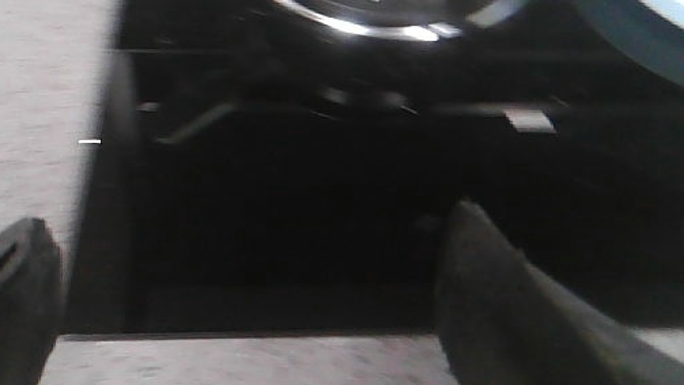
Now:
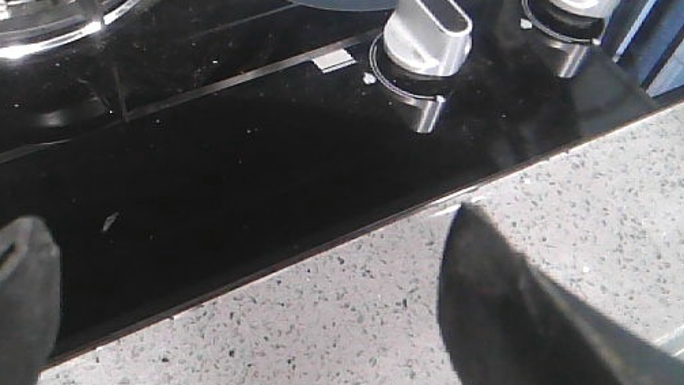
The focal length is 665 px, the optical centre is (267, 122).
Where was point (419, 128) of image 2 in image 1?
out of view
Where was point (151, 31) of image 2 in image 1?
[494, 51]
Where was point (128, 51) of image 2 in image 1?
[468, 62]
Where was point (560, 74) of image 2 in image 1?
out of view
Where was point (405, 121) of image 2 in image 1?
out of view
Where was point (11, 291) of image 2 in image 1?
on the gripper
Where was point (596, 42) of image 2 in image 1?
out of view
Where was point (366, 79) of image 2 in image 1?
out of view
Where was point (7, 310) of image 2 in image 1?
on the gripper
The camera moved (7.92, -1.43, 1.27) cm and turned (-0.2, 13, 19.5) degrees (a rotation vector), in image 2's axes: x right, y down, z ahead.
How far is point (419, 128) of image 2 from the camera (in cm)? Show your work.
Same point in image 1: out of view, so can't triangulate
Depth by eye ≈ 31.0 cm
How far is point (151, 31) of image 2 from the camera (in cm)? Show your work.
Same point in image 1: (494, 51)
Lens distortion: small
Corrected for the turn = (494, 51) rotated by (0.2, -13, -19.5) degrees = (303, 8)
Disparity in x = 303 - 151 = 152 px
Pixels from centre = 303 - 267 = 36 px
Depth = (focal length · move right - pixels from centre · move ahead) / disparity = (665 · 7.92 - 36 · 1.27) / 152 = (5266.8 - 45.72) / 152 = 5221.08 / 152 = 34.3 cm
